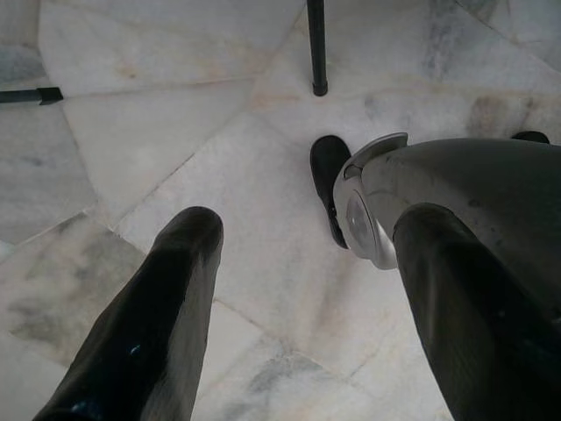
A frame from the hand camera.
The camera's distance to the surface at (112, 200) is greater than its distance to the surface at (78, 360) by 0.550 metres.
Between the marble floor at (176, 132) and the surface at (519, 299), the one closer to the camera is the surface at (519, 299).
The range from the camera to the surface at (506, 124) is 0.579 metres.
